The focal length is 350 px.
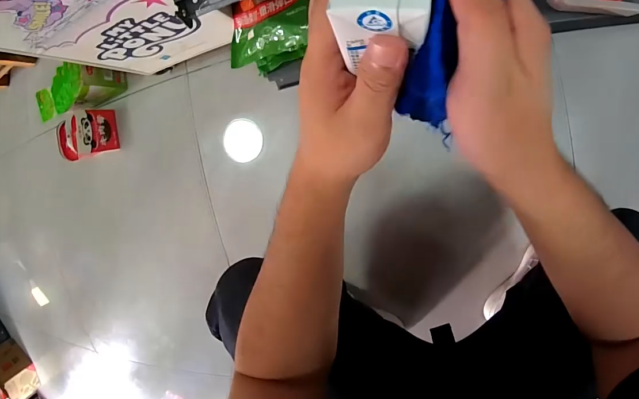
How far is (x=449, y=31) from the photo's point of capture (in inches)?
4.75

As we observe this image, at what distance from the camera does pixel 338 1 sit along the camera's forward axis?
12.2 centimetres

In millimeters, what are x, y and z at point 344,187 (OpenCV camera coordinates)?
(17, -8, 241)

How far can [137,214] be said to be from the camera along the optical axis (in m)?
0.845

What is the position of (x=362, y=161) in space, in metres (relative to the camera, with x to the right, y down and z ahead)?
(0.024, -0.021, 0.196)

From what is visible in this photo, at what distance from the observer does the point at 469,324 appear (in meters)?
0.712

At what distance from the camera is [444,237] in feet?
2.282

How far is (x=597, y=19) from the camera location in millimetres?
391

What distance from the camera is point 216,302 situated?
39.4 cm

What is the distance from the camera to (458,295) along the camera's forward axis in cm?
70.8

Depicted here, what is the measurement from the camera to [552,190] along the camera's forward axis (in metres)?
0.149
